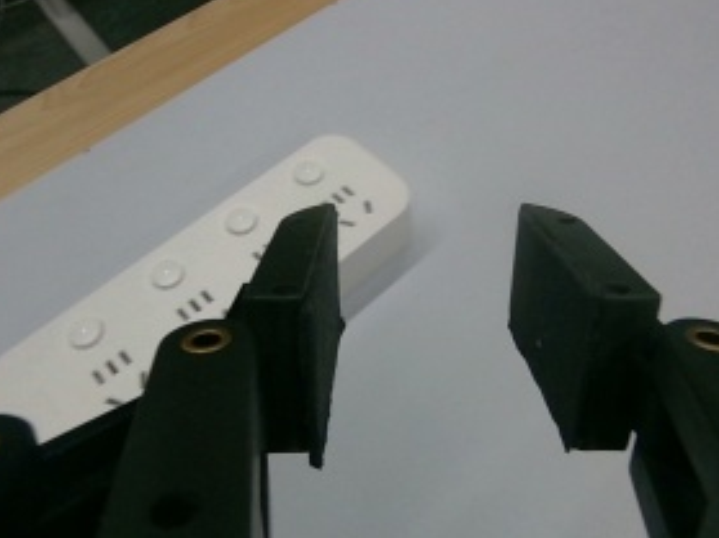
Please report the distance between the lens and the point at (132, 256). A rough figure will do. The camera is 31 cm from the point at (132, 256).
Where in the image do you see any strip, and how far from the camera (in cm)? (217, 281), 25 cm
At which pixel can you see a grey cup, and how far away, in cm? This image doesn't seem to have a grey cup in it.
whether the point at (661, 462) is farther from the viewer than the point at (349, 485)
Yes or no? No.
